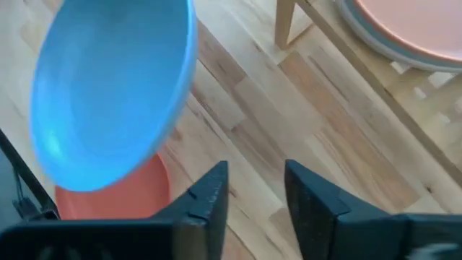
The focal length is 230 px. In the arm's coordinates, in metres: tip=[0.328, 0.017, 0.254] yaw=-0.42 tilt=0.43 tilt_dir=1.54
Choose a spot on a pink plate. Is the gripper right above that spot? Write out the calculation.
Pink plate: at (419, 22)
Where the gripper would land: (271, 148)
Offset right in the picture ≈ 0.109 m
Offset up in the picture ≈ 0.098 m
Picture right, in the arm's axes = (cos(yaw), sin(yaw)) = (cos(-0.42), sin(-0.42)) = (0.913, -0.408)
Picture up, in the arm's axes = (-sin(yaw), cos(yaw)) = (0.408, 0.913)
Move = offset right × picture right + offset up × picture up = 0.109 × (0.913, -0.408) + 0.098 × (0.408, 0.913) = (0.140, 0.045) m
New position = tip + move = (0.328, 0.017) + (0.140, 0.045) = (0.468, 0.062) m
Distance to move = √(0.140² + 0.045²) = 0.147 m
Lined up (within 0.02 m)? 0.147 ≥ 0.02, so no
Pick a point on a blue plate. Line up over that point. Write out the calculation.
Blue plate: at (114, 71)
Where the gripper would land: (271, 148)
Offset right in the picture ≈ -0.131 m
Offset up in the picture ≈ 0.073 m
Picture right, in the arm's axes = (cos(yaw), sin(yaw)) = (cos(-0.42), sin(-0.42)) = (0.913, -0.408)
Picture up, in the arm's axes = (-sin(yaw), cos(yaw)) = (0.408, 0.913)
Move = offset right × picture right + offset up × picture up = -0.131 × (0.913, -0.408) + 0.073 × (0.408, 0.913) = (-0.090, 0.120) m
New position = tip + move = (0.328, 0.017) + (-0.090, 0.120) = (0.238, 0.137) m
Distance to move = √((-0.090)² + 0.120²) = 0.150 m
Lined up to begin with (within 0.02 m)? 0.150 ≥ 0.02, so no
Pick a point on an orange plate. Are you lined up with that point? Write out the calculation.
Orange plate: at (135, 197)
Where the gripper would land: (271, 148)
Offset right in the picture ≈ -0.223 m
Offset up in the picture ≈ -0.083 m
Picture right, in the arm's axes = (cos(yaw), sin(yaw)) = (cos(-0.42), sin(-0.42)) = (0.913, -0.408)
Picture up, in the arm's axes = (-sin(yaw), cos(yaw)) = (0.408, 0.913)
Move = offset right × picture right + offset up × picture up = -0.223 × (0.913, -0.408) + (-0.083) × (0.408, 0.913) = (-0.237, 0.015) m
New position = tip + move = (0.328, 0.017) + (-0.237, 0.015) = (0.091, 0.032) m
Distance to move = √((-0.237)² + 0.015²) = 0.237 m
Lined up (within 0.02 m)? 0.237 ≥ 0.02, so no
